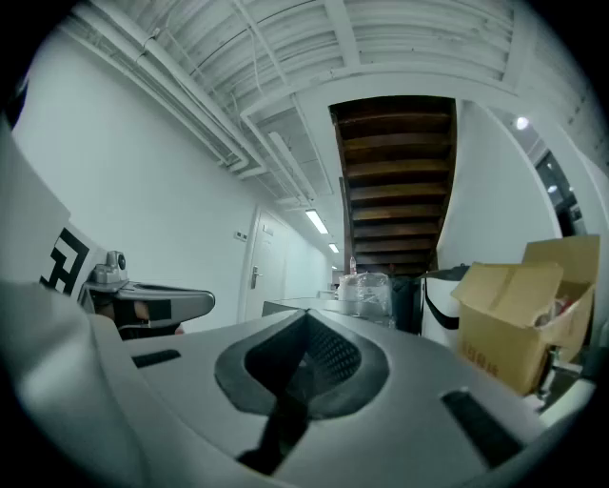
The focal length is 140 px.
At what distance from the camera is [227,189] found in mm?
1642

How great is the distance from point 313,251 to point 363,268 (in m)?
2.216

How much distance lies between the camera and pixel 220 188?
1.534 m

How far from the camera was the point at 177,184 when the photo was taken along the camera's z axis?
3.487 ft

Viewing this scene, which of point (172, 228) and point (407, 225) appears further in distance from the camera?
point (407, 225)

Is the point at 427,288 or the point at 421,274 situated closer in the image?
the point at 427,288

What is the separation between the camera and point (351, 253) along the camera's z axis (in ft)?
6.635

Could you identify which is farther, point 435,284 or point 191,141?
point 191,141

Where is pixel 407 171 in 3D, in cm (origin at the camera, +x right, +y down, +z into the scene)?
(105.3, -72.4, 121.9)

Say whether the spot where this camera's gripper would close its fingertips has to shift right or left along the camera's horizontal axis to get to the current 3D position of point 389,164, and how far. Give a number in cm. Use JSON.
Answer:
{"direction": "right", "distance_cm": 89.5}

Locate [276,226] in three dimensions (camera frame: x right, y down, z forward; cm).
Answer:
(-53.5, -27.5, 260.8)

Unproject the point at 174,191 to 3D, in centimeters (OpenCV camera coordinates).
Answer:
(-123.7, -47.5, 104.3)

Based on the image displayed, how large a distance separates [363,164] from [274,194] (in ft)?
5.385

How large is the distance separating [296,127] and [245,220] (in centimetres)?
135.8

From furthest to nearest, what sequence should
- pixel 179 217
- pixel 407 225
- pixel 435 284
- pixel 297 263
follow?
1. pixel 297 263
2. pixel 407 225
3. pixel 179 217
4. pixel 435 284

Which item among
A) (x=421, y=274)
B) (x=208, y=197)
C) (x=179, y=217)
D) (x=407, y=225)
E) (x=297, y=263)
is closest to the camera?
(x=179, y=217)

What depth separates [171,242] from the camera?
1030mm

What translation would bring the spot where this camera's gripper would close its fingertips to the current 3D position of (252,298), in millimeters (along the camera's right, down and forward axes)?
(-759, 779, 1832)

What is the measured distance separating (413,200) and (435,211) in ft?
1.066

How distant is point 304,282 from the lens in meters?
3.570

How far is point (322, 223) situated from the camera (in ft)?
10.059

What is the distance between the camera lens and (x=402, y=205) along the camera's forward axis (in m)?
1.555

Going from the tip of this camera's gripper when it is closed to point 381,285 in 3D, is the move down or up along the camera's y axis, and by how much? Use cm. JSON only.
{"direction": "down", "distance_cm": 36.5}

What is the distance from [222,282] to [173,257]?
0.625 m

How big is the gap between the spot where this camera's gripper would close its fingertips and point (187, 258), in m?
1.560

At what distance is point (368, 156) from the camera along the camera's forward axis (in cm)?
131.5

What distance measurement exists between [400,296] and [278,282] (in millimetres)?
1985
